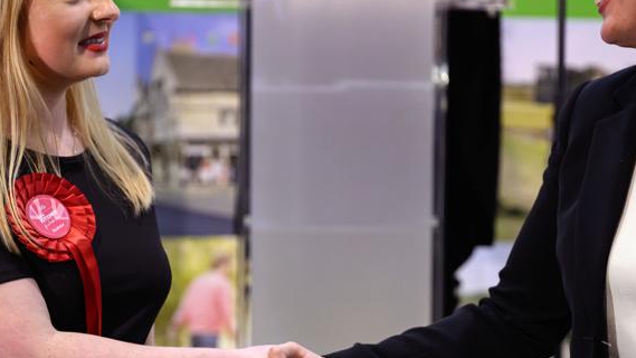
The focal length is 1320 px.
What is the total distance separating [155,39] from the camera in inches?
190

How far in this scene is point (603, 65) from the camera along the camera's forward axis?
4.78m

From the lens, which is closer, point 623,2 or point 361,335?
point 623,2

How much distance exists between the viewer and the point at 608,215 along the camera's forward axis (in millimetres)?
2013

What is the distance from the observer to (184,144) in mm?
4870

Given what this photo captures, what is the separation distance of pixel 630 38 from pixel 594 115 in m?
0.15

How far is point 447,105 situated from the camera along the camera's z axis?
12.8 feet

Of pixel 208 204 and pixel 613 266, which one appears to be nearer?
pixel 613 266

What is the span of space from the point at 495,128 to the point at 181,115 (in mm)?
1407

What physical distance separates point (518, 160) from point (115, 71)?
4.98 ft

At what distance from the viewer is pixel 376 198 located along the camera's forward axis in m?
2.83

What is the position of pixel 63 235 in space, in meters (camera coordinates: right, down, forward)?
(-0.38, 0.08, 1.98)

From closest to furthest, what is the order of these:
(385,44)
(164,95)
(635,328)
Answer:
(635,328) → (385,44) → (164,95)

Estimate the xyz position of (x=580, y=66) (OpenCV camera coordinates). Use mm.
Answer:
(967, -413, 4812)

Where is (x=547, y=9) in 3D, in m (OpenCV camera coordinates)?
(0.84, -0.62, 4.79)

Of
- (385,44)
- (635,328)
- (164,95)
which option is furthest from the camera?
(164,95)

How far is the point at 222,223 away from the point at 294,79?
2.09 meters

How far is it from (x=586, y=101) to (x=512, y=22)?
8.70 feet

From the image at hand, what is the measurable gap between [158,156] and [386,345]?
2641mm

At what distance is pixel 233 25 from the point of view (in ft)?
16.0

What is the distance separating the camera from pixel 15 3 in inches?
80.0

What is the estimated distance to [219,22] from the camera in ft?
15.9

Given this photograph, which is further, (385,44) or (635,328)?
(385,44)
